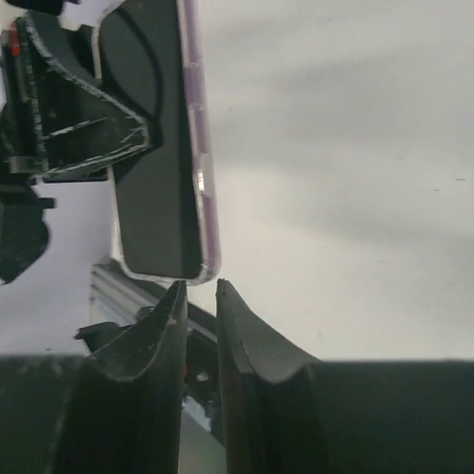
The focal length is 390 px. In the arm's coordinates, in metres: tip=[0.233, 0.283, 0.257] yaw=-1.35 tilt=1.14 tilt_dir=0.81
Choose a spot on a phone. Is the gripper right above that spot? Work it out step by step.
Phone: pixel (167, 222)
Spot straight below the gripper: (440, 259)
Gap right in the picture: about -0.048 m
Gap up in the picture: about 0.027 m
Picture right, in the arm's axes = (cos(yaw), sin(yaw)) = (cos(-1.35), sin(-1.35)) = (0.219, -0.976)
Picture up, in the arm's axes = (-sin(yaw), cos(yaw)) = (0.976, 0.219)
Move = gap right * picture right + gap up * picture up = -0.048 * (0.219, -0.976) + 0.027 * (0.976, 0.219) = (0.016, 0.053) m
Goal = tip + move = (0.233, 0.283) + (0.016, 0.053) = (0.249, 0.336) m
Length of the move = sqrt(0.016^2 + 0.053^2) = 0.055 m
Lined up (within 0.02 m)? 0.055 >= 0.02, so no
